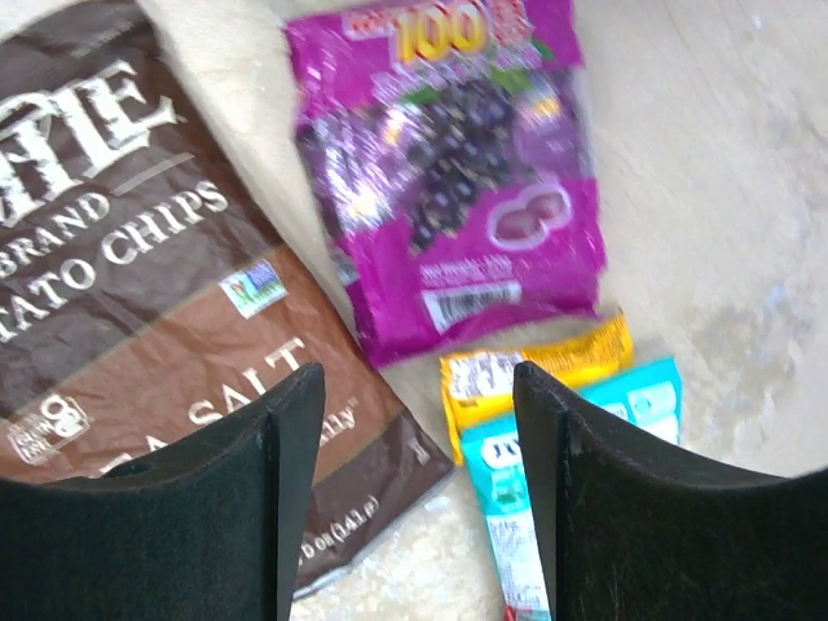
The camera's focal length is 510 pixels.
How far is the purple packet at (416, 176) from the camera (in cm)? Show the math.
Actual size ~ 13.0 cm
Edge pixels: (314, 197), (589, 142)
Apparent size = sqrt((589 - 314)**2 + (197 - 142)**2) = 280 px
Depth = focal length * actual size / apparent size = 510 * 13.0 / 280 = 23.7 cm
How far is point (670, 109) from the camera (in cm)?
30.5
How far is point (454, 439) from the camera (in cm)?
27.7
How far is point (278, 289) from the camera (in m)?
0.23
